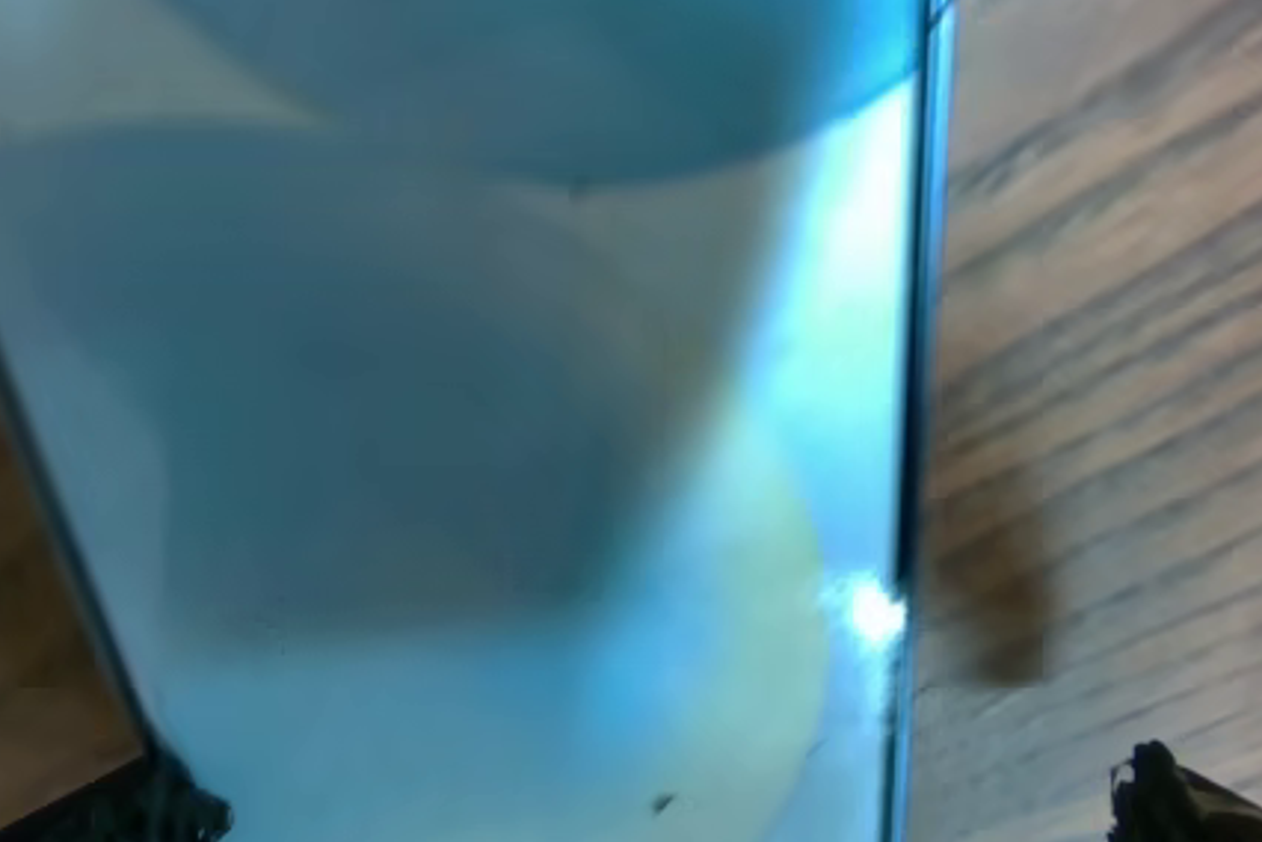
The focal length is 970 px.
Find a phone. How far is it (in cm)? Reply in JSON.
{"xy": [436, 214], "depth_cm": 7.0}
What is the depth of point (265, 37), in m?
0.07
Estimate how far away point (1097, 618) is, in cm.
10.3
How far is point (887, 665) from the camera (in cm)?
9.0
